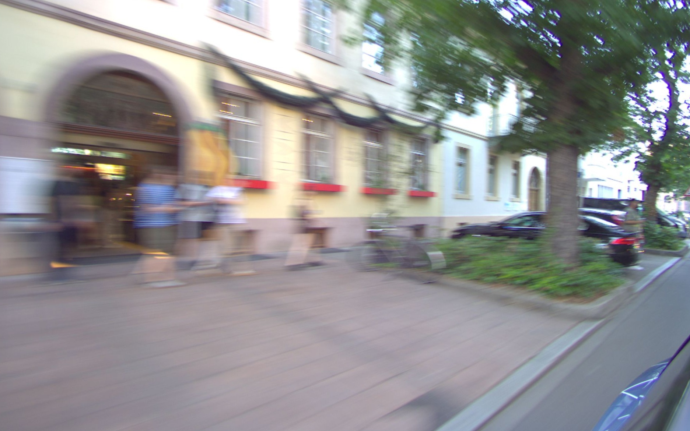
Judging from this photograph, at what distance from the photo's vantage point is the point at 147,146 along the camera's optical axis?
340 inches

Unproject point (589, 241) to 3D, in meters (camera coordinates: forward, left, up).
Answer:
(7.26, -4.81, -0.49)

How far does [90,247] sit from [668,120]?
2008 centimetres

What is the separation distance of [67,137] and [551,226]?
9.50m

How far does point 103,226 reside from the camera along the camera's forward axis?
9631mm

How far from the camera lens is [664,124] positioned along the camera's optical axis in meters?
14.1

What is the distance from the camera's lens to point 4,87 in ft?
18.7

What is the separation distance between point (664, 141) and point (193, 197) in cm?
1691

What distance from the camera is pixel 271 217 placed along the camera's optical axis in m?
9.10

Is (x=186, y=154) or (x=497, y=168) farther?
(x=497, y=168)

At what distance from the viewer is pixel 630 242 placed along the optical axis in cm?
822

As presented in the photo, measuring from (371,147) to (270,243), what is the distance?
15.5 ft

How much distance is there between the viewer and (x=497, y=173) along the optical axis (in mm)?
17404

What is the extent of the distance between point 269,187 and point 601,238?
7.81 metres

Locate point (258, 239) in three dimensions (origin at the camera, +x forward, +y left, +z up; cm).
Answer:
(889, 212, -56)

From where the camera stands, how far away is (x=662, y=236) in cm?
1362

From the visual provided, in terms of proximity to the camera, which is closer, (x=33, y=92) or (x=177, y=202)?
(x=177, y=202)

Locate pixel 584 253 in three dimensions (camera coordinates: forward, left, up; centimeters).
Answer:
(664, -429, -66)

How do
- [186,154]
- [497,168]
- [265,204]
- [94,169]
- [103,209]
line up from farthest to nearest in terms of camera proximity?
[497,168] → [94,169] → [103,209] → [265,204] → [186,154]

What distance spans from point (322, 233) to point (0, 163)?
7.07 meters

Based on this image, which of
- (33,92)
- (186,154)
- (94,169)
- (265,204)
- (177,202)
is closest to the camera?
(177,202)

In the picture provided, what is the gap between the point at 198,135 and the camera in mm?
7782

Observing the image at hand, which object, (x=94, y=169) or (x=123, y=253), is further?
(x=94, y=169)
